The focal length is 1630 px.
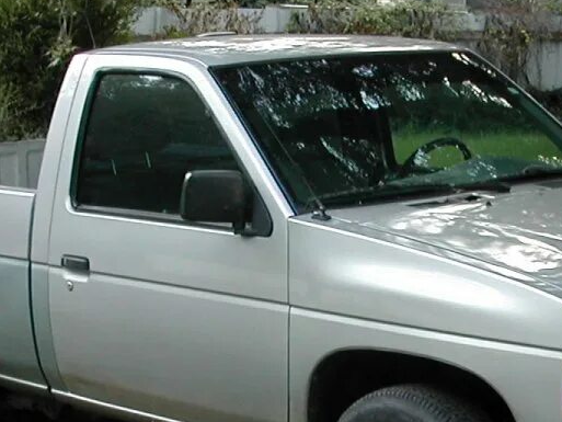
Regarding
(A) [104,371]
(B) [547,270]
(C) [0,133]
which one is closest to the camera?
(B) [547,270]

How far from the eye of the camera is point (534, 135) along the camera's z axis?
271 inches

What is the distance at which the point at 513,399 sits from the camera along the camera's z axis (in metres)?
5.03

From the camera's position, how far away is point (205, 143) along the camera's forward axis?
20.6 ft

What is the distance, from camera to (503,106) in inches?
273

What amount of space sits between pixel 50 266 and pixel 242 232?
1.14 m

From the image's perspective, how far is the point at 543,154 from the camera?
679cm

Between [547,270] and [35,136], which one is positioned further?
[35,136]

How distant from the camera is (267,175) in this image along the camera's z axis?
233 inches

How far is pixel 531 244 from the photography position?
5445 mm

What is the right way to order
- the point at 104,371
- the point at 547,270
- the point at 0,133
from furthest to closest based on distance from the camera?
the point at 0,133
the point at 104,371
the point at 547,270

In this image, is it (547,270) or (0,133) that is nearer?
(547,270)

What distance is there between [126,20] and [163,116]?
9.55 meters

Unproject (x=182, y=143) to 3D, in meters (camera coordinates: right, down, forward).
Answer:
(-0.38, -0.26, 6.39)

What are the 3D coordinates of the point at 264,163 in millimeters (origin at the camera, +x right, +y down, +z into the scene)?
(-60, -172, 5975)

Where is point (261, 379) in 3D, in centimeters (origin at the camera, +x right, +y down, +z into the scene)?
(-7, 61, 586)

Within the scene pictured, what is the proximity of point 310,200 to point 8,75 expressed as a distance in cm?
988

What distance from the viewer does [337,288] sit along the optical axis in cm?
557

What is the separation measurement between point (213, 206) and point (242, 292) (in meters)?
0.34

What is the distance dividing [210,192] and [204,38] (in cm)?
163

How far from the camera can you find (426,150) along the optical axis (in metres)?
6.49

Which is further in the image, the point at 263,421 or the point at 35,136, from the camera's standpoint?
the point at 35,136

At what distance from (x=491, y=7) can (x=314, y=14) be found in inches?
114
